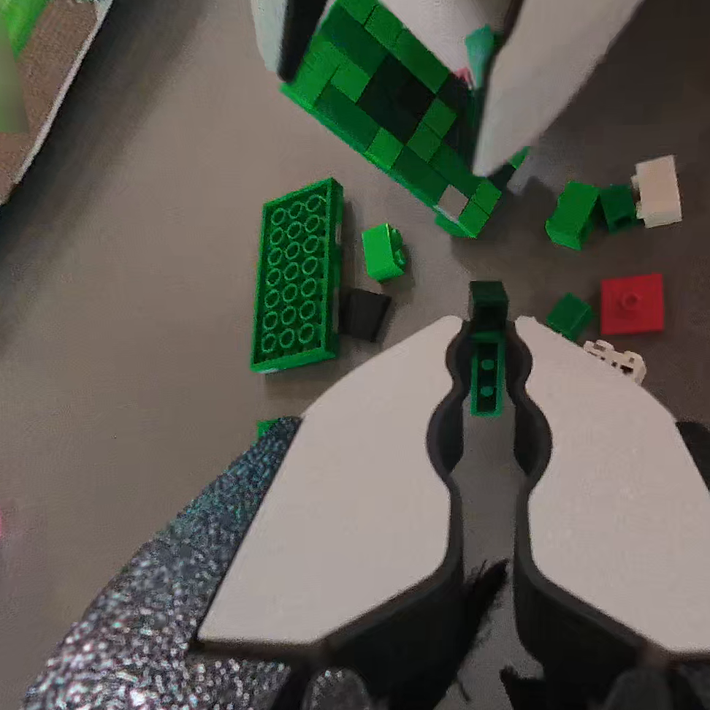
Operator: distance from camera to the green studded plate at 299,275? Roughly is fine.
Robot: Approximately 21 cm
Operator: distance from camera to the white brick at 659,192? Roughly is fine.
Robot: Approximately 14 cm
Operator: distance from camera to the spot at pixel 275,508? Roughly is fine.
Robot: Approximately 8 cm
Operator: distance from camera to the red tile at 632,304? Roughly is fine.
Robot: Approximately 14 cm
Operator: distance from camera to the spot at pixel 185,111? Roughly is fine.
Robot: Approximately 28 cm
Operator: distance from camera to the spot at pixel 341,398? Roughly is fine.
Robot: Approximately 10 cm
